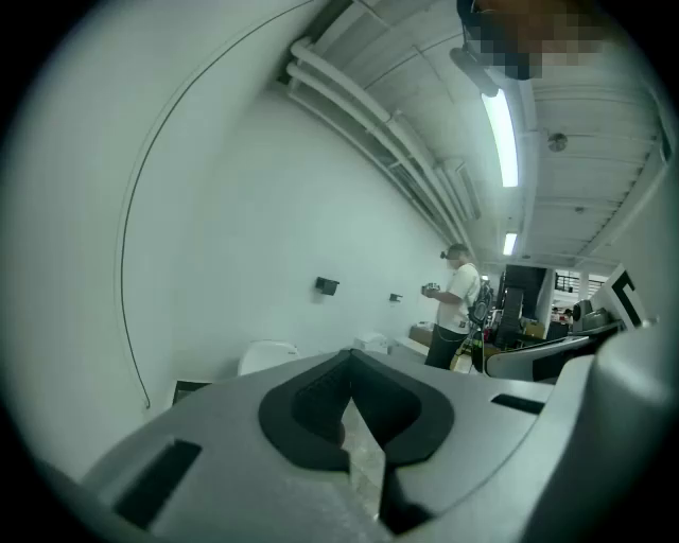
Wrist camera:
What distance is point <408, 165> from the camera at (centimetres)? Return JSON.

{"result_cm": 149.9}

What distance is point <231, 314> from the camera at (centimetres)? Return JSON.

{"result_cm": 99.5}

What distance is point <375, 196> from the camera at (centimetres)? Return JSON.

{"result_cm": 171.2}

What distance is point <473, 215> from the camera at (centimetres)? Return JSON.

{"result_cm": 217.8}

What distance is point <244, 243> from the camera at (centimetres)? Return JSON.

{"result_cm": 100.6}

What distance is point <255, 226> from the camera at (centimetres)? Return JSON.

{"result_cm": 103.6}

